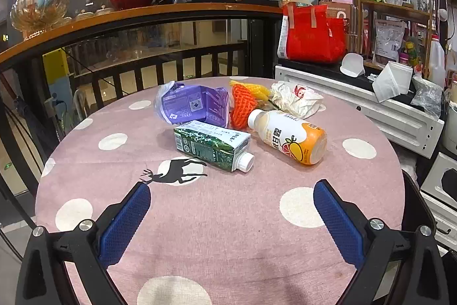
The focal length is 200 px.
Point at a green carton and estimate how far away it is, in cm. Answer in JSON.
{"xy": [211, 145], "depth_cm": 27.6}
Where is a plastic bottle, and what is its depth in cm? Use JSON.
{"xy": [290, 137], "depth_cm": 28.1}
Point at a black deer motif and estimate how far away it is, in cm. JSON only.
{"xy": [175, 169], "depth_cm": 29.1}
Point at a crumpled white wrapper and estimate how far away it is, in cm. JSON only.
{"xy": [296, 99], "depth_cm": 45.6}
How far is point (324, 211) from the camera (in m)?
0.10
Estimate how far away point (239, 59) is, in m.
1.49
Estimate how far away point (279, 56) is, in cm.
88.4
